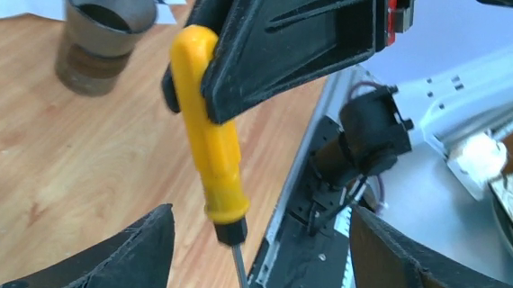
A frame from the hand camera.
**Question:** Robot, how far forward along the gripper's axis is the screwdriver from your fingertips in cm? Round it.
**Answer:** 1

**Question:** Horizontal alignment with the screwdriver requires moving which way, left or right?
**Answer:** left

